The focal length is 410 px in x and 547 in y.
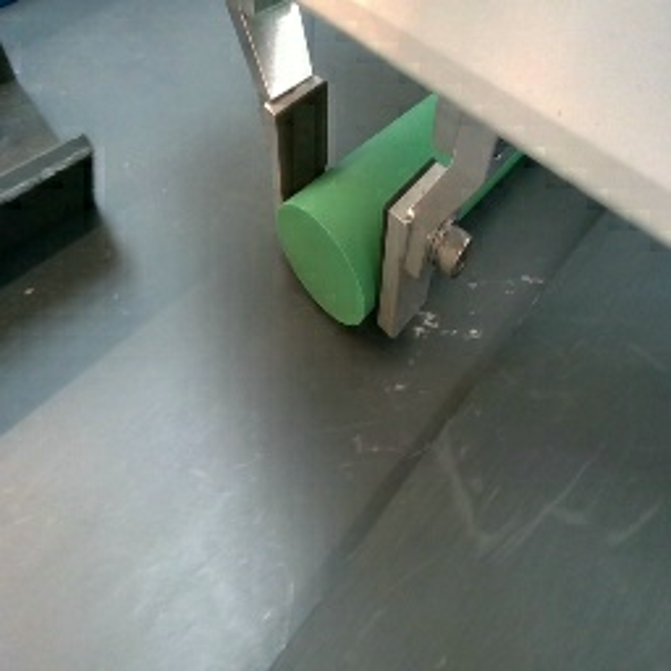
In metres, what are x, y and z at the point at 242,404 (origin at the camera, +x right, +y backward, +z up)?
(-0.028, -0.133, -0.017)

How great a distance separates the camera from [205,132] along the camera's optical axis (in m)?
0.192

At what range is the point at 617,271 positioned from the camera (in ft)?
0.449

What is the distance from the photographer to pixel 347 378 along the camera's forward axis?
5.49 inches

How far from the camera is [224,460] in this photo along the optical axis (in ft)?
0.408

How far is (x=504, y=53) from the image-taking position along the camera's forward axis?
0.219 feet

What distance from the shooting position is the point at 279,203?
0.464 feet

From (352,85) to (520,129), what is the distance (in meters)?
0.166

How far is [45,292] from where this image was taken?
14.7cm

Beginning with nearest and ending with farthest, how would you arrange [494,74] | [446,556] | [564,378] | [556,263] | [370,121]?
[494,74] < [446,556] < [564,378] < [556,263] < [370,121]

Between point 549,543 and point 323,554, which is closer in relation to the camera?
point 549,543

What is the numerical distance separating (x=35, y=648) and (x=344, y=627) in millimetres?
78

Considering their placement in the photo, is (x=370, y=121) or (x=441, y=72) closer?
(x=441, y=72)

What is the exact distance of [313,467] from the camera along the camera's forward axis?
0.411ft

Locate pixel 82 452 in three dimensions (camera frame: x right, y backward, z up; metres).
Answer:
(-0.074, -0.123, -0.027)

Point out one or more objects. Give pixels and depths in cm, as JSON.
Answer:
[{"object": "fixture", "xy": [40, 187], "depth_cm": 12.5}]

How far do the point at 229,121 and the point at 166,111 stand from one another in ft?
0.102

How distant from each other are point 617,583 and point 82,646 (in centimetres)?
11.9
